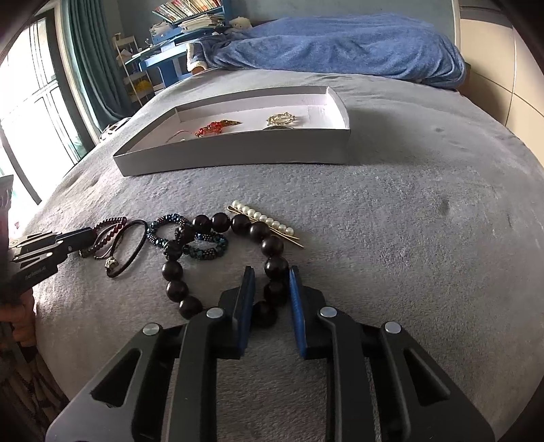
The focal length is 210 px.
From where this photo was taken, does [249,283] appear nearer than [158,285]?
Yes

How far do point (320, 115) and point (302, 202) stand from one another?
18.7cm

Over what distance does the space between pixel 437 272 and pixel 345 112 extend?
0.18m

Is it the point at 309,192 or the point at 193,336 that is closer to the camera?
the point at 193,336

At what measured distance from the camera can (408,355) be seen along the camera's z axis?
0.05m

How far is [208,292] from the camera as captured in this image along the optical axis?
118 millimetres

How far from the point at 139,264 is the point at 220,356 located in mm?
114

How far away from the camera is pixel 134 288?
0.400 ft

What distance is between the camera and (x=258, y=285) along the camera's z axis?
0.386 feet

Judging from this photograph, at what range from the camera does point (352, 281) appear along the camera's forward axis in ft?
0.36

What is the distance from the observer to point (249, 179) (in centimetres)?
18.8

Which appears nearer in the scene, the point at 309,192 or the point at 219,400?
the point at 219,400

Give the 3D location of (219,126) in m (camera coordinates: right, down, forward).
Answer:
(-0.074, -0.143, 0.280)

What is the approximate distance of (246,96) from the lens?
31.0 cm

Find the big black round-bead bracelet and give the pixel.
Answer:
[217,258]

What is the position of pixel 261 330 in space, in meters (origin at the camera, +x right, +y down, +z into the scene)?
(-0.004, 0.055, 0.098)

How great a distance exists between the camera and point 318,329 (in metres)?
0.07

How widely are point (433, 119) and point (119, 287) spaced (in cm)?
52.2
